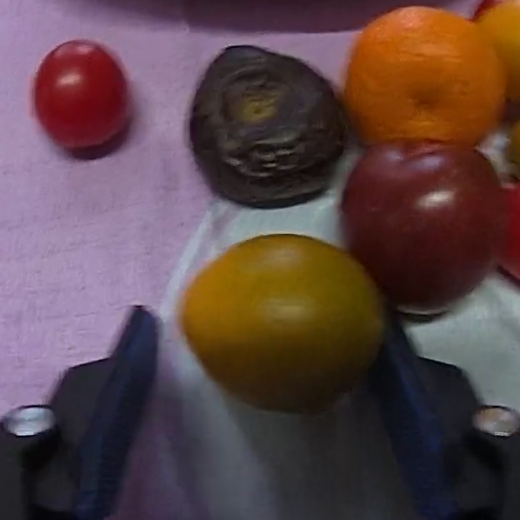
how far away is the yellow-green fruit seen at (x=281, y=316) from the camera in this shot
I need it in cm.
I'd estimate 10 cm.
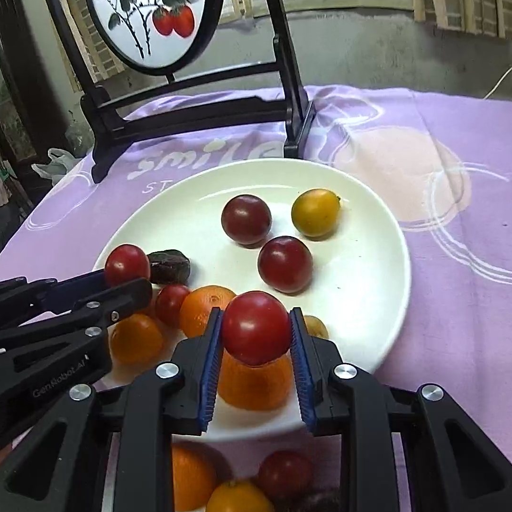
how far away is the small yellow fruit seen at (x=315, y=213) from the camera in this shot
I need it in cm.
I'd estimate 22 cm.
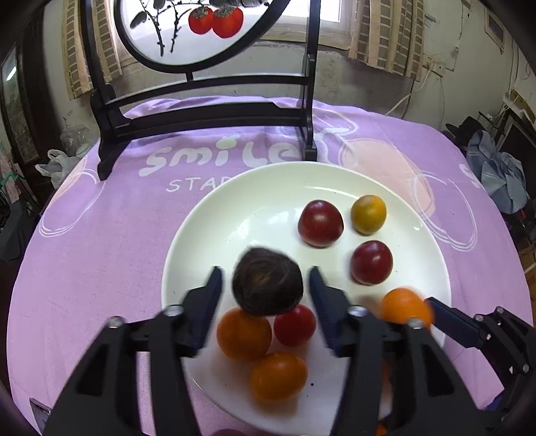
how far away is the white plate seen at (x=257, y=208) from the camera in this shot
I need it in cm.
I'd estimate 21 cm.
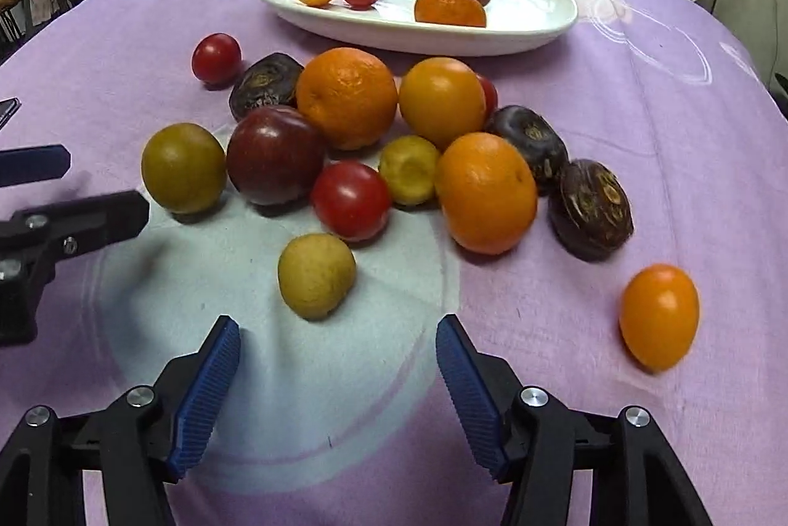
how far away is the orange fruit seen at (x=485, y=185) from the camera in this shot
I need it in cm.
I'd estimate 12 cm.
